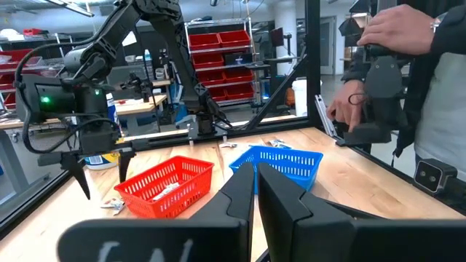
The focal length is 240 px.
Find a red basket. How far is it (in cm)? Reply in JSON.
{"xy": [188, 171], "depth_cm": 50.3}
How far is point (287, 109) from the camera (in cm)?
91.0
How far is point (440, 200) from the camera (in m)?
0.380
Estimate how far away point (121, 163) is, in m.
0.456
